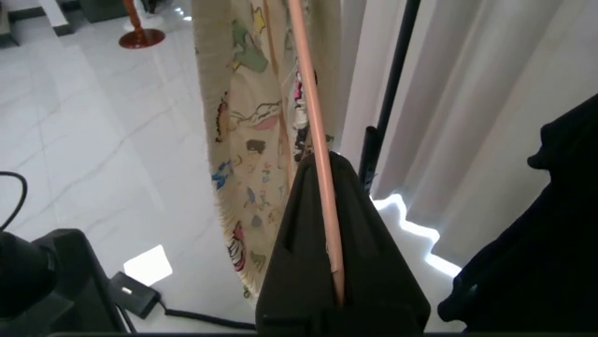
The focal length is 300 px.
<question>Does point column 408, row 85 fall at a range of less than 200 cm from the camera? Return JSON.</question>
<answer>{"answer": true}</answer>
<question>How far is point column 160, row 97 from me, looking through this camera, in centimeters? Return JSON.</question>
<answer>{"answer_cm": 199.1}</answer>
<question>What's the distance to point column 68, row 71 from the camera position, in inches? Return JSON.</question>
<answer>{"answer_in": 88.2}</answer>
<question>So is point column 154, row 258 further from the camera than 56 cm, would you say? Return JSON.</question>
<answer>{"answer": true}</answer>
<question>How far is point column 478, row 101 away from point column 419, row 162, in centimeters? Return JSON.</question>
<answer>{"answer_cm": 36.3}</answer>
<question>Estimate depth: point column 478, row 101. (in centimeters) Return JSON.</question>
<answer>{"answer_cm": 91.3}</answer>
